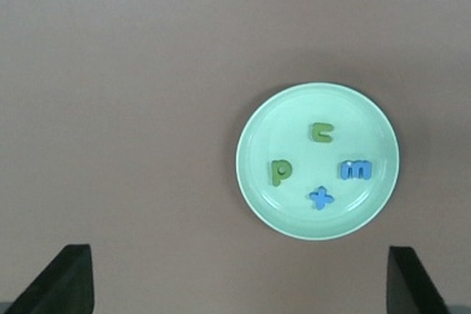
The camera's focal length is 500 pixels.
the green plate measured width: 199 mm
the blue cross z distance from camera: 632 mm
range to the green plate: 631 mm
